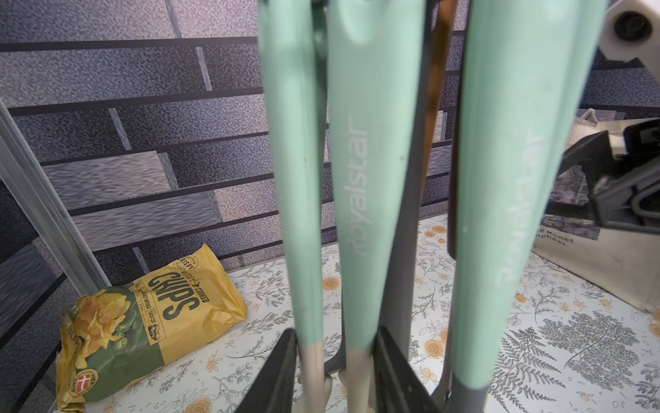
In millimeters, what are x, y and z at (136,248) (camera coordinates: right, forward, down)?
(-435, 534, 89)

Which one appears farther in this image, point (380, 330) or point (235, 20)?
point (235, 20)

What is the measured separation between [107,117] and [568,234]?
0.932 m

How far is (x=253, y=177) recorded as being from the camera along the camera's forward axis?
1.829ft

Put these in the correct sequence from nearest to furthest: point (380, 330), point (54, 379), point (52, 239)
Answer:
1. point (380, 330)
2. point (54, 379)
3. point (52, 239)

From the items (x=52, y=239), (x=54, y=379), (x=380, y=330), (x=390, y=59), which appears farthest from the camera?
(x=52, y=239)

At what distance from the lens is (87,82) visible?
408 millimetres

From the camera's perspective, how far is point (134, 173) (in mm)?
479

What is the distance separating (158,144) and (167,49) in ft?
0.539

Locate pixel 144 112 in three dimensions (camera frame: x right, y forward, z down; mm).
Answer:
(-352, 448, -166)

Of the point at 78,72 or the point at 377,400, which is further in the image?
the point at 78,72

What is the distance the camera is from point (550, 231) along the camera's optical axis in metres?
0.518

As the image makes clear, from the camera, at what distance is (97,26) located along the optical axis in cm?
38.7

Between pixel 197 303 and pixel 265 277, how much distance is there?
0.160m

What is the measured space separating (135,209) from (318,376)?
584mm

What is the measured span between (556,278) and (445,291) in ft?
0.776

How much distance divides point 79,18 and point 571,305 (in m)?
0.956

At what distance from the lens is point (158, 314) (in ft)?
1.266

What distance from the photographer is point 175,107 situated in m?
0.460

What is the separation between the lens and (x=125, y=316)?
0.370 meters

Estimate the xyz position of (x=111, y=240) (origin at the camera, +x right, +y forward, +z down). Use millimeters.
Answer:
(-471, 511, 69)

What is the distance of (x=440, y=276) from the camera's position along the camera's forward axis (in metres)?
0.515

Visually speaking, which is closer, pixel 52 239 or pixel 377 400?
pixel 377 400
